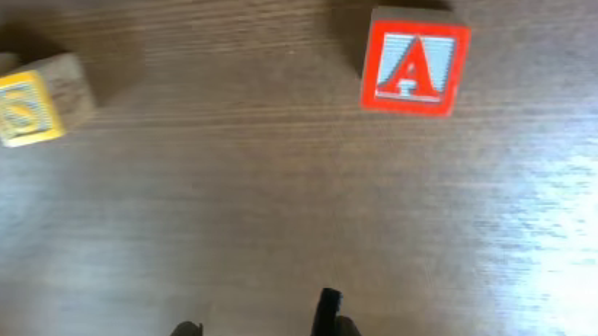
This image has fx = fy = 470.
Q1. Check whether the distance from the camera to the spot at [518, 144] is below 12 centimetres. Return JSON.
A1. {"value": false}

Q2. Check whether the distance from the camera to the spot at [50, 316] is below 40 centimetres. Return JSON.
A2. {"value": true}

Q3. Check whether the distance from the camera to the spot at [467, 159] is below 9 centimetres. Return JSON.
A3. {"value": false}

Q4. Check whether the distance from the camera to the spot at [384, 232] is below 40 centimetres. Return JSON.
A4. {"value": true}

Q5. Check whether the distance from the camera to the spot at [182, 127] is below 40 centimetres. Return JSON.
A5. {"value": true}

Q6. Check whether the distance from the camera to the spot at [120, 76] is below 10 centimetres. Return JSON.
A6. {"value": false}

